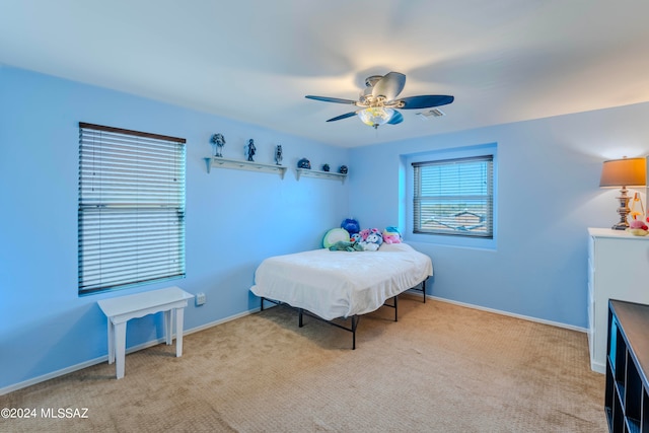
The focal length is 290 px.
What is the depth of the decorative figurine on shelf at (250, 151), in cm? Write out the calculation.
Opposite edges: (251, 138), (250, 161)
Actual size ≈ 28.0 cm
Size in the image = √((251 − 250)² + (161 − 138)²) = 23 px
Distance from the camera = focal length × actual size ÷ size in the image = 290 × 28.0 ÷ 23 = 353.0 cm
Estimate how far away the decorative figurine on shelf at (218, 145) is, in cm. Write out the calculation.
Opposite edges: (214, 133), (222, 156)
Actual size ≈ 27.5 cm
Size in the image = √((222 − 214)² + (156 − 133)²) = 24 px
Distance from the camera = focal length × actual size ÷ size in the image = 290 × 27.5 ÷ 24 = 332.3 cm
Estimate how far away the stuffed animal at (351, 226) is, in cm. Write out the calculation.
Opposite edges: (340, 226), (360, 226)
Actual size ≈ 32.0 cm
Size in the image = 360 − 340 = 20 px
Distance from the camera = focal length × actual size ÷ size in the image = 290 × 32.0 ÷ 20 = 464.0 cm
